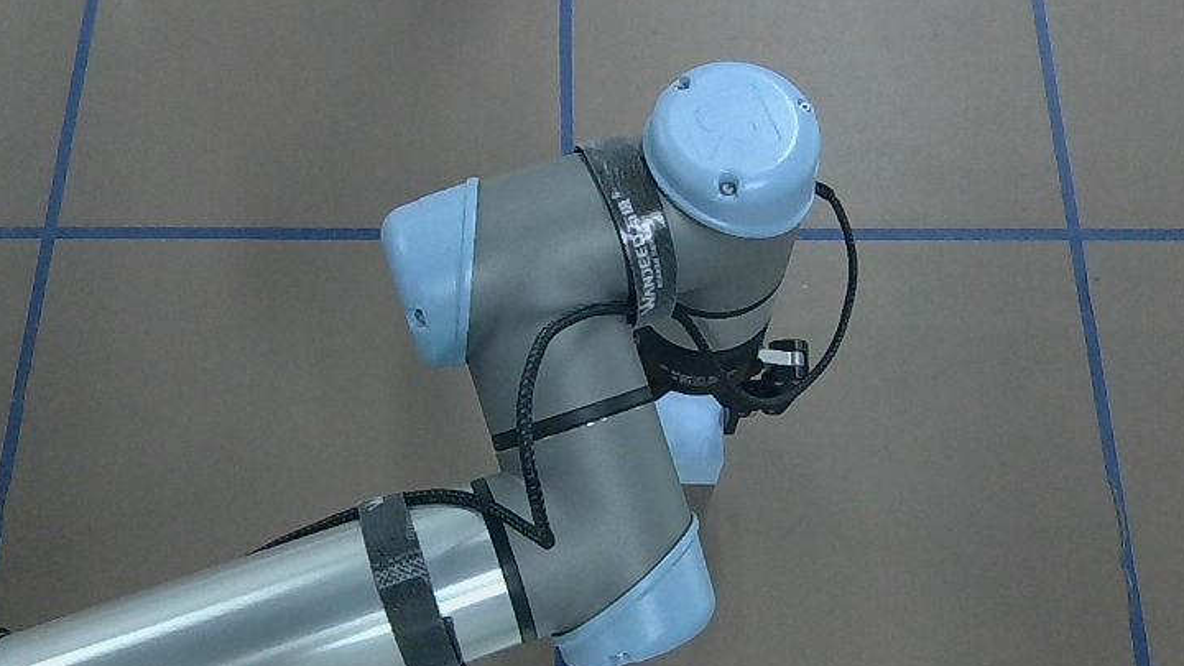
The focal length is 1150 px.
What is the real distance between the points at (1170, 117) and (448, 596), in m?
0.77
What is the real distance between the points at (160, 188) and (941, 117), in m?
0.63
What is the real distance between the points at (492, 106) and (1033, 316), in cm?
45.8
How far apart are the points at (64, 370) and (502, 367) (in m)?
0.51
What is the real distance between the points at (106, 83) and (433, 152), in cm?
27.6
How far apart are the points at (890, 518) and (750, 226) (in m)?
0.39
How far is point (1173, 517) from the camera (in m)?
0.82
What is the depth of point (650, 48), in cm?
96.7
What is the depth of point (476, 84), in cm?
94.3
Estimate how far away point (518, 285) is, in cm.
48.7
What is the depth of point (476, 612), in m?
0.48
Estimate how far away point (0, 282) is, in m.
0.88
